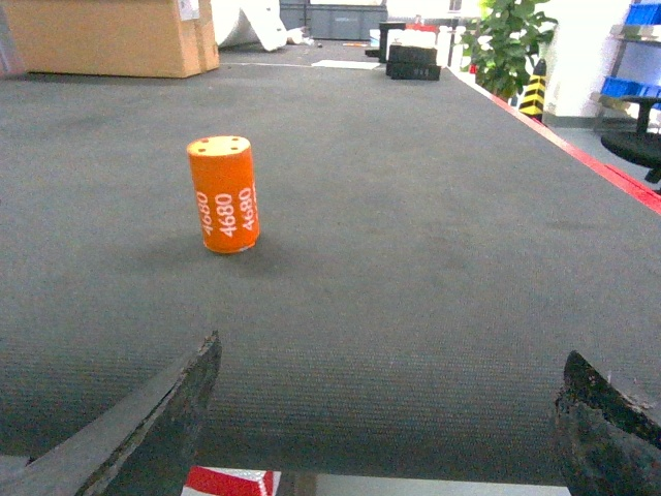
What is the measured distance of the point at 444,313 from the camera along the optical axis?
0.272 m

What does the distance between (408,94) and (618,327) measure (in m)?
0.819

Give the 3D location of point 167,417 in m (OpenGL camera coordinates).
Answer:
(-0.031, -0.029, -0.076)

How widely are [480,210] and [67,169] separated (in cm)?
46.8

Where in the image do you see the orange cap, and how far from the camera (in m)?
[224,192], 0.300 m

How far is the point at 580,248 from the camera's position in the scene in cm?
35.0

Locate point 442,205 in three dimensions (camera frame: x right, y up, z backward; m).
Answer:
(0.106, 0.053, -0.422)

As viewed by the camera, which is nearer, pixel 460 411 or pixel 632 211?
pixel 460 411

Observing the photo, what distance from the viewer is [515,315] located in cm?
27.3

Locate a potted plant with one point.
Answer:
[506, 47]

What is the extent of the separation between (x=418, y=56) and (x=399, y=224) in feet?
3.030

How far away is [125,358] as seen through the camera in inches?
9.32

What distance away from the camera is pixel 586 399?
0.284 ft

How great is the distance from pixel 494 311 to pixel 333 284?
0.110 metres

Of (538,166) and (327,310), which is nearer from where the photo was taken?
(327,310)

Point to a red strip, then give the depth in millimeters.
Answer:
[589,159], 582 millimeters

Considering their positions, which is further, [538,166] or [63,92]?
[63,92]

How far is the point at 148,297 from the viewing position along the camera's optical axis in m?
0.280

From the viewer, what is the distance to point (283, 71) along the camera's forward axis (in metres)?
1.264

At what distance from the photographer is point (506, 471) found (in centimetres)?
24.4
